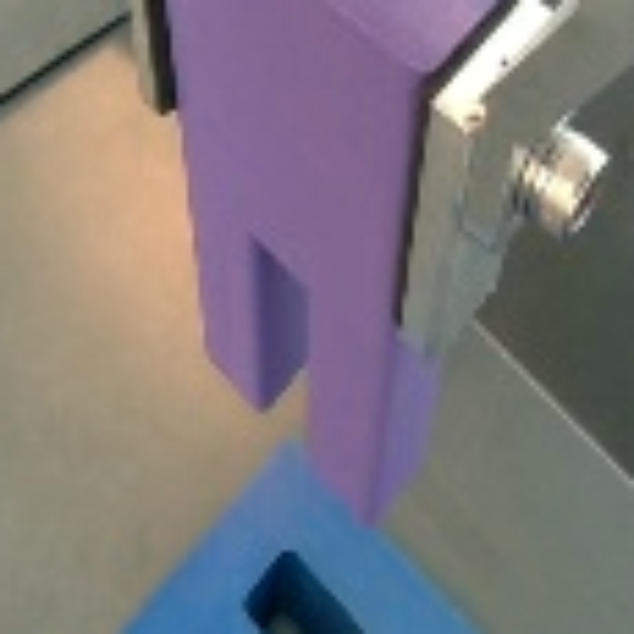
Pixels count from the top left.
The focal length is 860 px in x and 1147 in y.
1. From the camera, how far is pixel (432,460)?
about 44cm
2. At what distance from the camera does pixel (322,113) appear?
about 13cm
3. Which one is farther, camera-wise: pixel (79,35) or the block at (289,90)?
pixel (79,35)
